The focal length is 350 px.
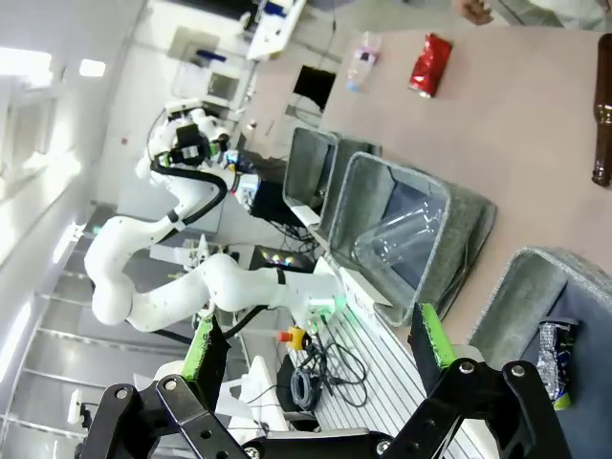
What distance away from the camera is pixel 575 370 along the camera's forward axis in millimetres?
299

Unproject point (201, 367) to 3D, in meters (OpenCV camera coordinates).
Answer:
(-0.037, 0.046, 0.113)

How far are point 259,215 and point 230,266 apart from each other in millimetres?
1106

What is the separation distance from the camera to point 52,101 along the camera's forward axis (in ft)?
8.41

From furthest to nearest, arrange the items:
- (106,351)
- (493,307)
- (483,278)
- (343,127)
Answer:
(106,351) → (343,127) → (483,278) → (493,307)

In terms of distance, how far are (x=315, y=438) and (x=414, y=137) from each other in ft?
2.17

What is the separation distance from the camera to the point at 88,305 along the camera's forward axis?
3.51 metres

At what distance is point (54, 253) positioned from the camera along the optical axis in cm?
357.8

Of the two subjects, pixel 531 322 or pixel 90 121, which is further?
pixel 90 121

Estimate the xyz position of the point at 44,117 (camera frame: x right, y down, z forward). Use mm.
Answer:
(-2469, -1119, 2486)

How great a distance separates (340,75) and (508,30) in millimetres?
620

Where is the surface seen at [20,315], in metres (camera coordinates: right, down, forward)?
(-2.836, 0.786, 2.557)

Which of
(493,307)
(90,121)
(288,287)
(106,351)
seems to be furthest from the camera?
(90,121)

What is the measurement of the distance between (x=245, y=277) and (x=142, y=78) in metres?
5.50

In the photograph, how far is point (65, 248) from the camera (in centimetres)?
401.9

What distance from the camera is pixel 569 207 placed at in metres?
0.35

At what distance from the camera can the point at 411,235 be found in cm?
61.6

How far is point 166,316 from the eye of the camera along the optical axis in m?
0.84

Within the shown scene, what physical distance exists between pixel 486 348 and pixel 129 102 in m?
6.10

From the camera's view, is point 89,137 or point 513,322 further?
point 89,137

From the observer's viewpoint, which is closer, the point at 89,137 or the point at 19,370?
the point at 19,370

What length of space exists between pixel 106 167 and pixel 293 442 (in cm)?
634.1

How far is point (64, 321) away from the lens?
3.11m
